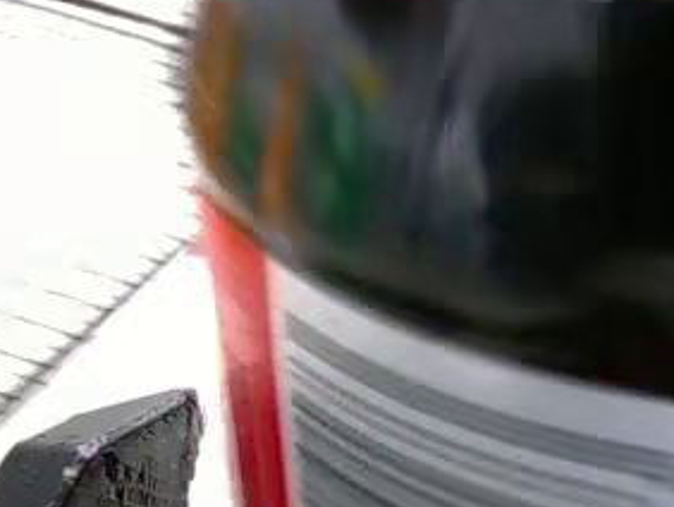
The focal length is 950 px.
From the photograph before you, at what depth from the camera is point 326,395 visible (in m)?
0.061

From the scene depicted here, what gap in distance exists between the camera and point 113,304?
0.246 metres

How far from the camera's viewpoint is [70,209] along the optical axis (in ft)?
0.928

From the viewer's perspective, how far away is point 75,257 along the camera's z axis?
262 millimetres

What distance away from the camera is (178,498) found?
0.093 metres

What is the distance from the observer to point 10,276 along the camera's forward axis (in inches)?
9.96

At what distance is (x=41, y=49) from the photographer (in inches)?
14.66

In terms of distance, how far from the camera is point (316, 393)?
0.062 metres

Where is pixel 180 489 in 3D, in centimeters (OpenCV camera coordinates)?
(-1.5, 2.3, 9.3)

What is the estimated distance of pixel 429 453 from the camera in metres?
0.055

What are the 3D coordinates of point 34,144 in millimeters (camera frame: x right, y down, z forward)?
(-94, -33, 312)

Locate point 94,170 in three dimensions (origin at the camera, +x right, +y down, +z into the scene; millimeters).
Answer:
(-74, -25, 303)
